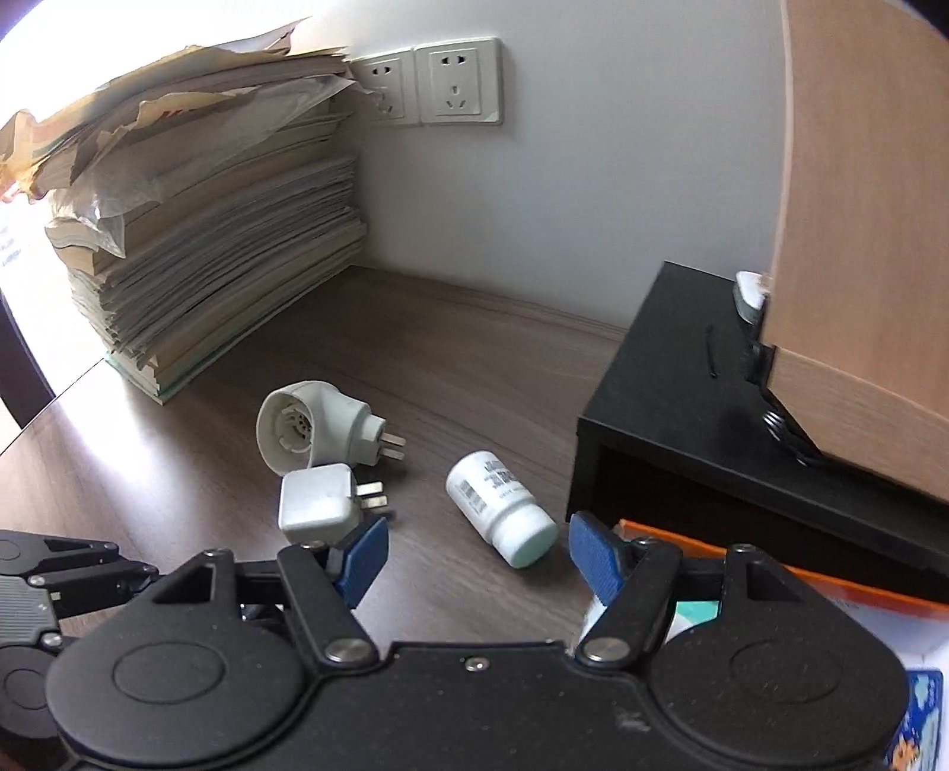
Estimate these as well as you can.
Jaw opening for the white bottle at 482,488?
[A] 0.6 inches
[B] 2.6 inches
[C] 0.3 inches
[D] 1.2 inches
[D] 1.2 inches

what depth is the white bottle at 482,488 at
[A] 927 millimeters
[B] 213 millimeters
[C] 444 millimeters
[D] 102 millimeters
[B] 213 millimeters

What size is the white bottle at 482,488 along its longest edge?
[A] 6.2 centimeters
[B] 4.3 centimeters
[A] 6.2 centimeters

